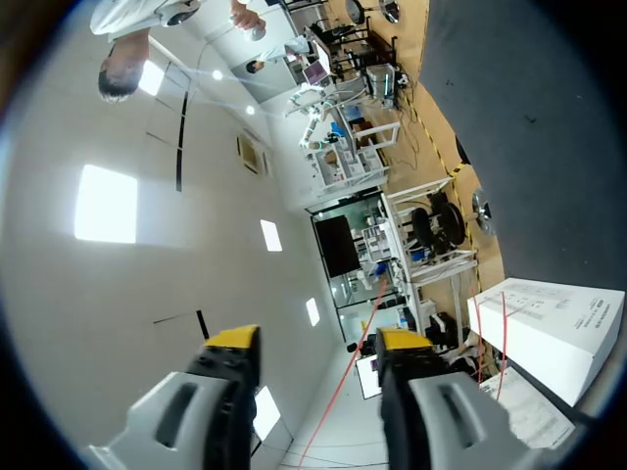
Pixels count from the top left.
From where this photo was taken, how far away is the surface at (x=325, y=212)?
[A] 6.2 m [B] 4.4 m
A
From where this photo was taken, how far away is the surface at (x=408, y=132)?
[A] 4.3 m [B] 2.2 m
B
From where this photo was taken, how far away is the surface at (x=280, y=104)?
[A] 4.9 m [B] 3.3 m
A
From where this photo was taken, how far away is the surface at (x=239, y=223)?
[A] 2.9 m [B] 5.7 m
A
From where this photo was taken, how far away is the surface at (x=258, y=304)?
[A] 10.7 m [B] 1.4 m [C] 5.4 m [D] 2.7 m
D
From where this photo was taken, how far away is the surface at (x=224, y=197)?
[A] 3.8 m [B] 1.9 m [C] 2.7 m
C
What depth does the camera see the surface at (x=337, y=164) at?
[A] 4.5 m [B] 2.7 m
A
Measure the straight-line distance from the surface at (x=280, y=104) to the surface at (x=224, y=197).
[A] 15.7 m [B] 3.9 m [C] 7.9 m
B
